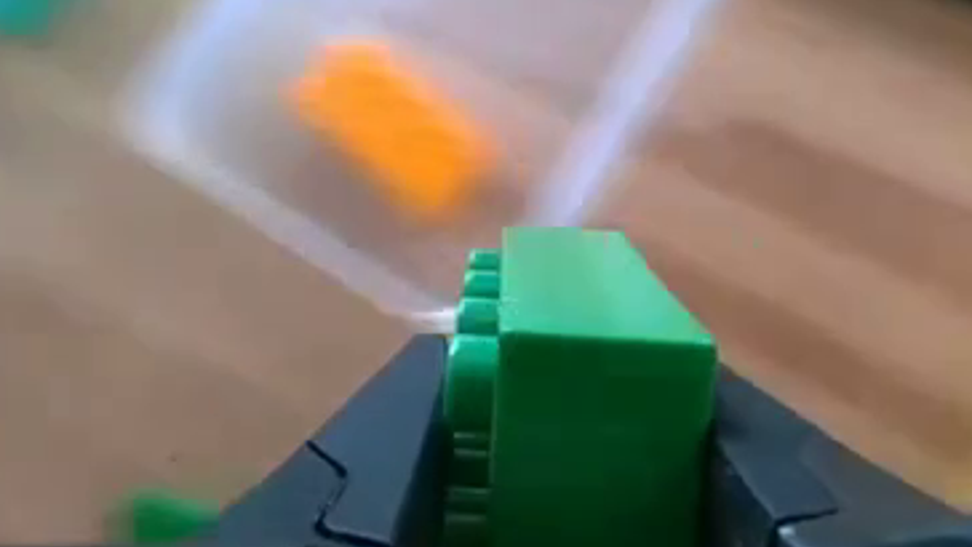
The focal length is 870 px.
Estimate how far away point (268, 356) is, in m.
0.291
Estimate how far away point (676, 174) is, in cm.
28.6
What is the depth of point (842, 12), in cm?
29.4
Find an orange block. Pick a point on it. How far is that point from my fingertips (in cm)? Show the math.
Where the fingertips would meet: pixel (533, 365), depth ~ 10.9 cm
Orange block: pixel (369, 105), depth ~ 28.9 cm
Forward = object depth - fingertip depth = 28.9 - 10.9 = 18.0 cm
Right of the fingertips ~ -3.7 cm
Down from the fingertips ~ -5.6 cm
Distance = sqrt(forward**2 + right**2 + down**2) = sqrt(18.0**2 + (-3.7)**2 + (-5.6)**2) = 19.2 cm
